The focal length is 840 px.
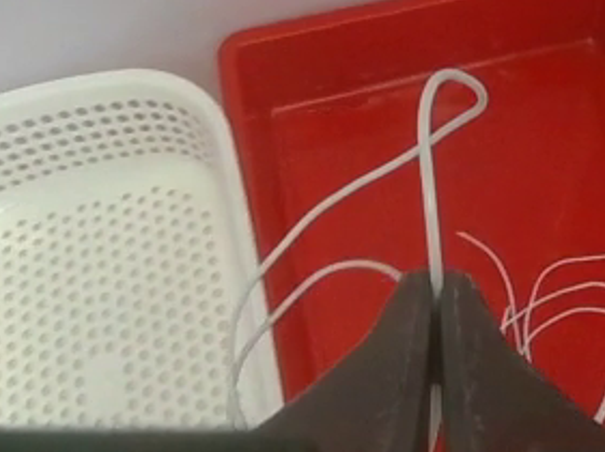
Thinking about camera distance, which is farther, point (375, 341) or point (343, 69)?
point (343, 69)

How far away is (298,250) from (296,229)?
1.5 centimetres

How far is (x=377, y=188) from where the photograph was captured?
59.5 cm

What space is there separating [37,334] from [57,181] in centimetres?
11.0

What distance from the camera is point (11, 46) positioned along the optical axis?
1.817 feet

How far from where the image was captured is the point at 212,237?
0.60 m

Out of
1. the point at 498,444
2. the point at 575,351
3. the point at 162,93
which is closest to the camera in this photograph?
the point at 498,444

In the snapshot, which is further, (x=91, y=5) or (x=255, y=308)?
(x=91, y=5)

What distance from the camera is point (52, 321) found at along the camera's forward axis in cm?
59.4

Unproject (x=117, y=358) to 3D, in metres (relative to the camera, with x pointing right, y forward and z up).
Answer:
(-0.118, 0.574, -0.086)

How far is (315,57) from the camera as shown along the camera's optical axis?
59.8 cm

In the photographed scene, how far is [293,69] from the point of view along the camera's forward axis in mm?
604

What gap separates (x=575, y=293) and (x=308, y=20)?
10.20 inches

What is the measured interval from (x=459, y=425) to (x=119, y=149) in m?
0.56

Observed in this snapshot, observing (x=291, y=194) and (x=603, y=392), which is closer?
(x=603, y=392)

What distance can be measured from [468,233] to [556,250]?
0.06 meters

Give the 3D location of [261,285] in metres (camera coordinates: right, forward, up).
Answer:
(-0.022, 0.489, -0.033)

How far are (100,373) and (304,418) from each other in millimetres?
508

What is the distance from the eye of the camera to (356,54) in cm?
60.1

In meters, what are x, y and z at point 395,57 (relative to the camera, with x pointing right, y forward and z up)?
(0.068, 0.608, 0.123)

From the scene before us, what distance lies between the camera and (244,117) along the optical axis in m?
0.55

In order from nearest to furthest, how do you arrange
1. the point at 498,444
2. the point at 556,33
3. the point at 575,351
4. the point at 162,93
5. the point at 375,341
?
the point at 498,444, the point at 375,341, the point at 575,351, the point at 162,93, the point at 556,33

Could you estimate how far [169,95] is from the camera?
0.57 meters
